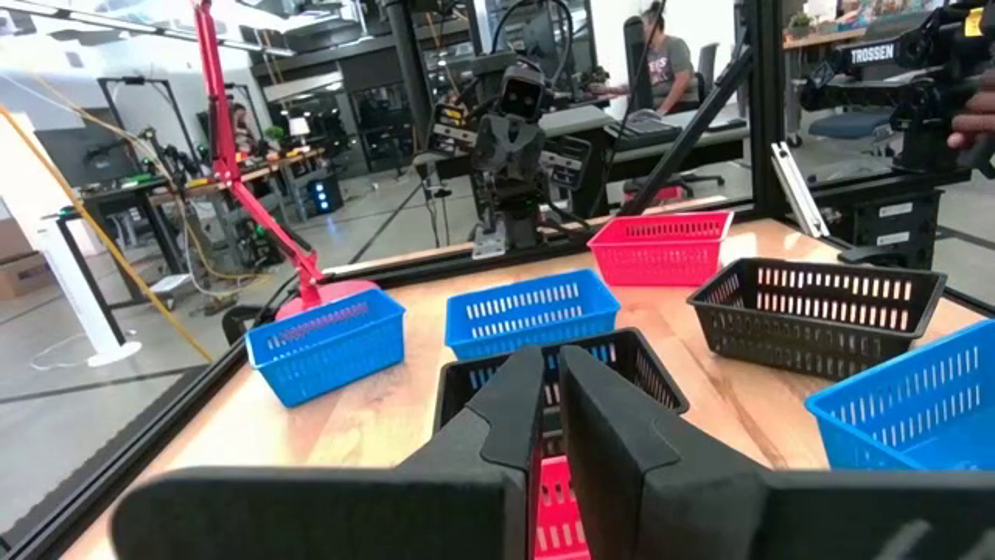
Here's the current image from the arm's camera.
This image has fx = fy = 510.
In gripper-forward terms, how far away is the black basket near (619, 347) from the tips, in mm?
Roughly 251 millimeters
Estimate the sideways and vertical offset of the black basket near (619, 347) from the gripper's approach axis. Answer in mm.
Right by 79 millimeters, down by 122 millimeters
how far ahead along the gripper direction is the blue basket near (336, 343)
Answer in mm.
Roughly 342 millimeters
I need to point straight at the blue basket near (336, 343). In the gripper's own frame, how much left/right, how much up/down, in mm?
Left by 171 millimeters, down by 164 millimeters
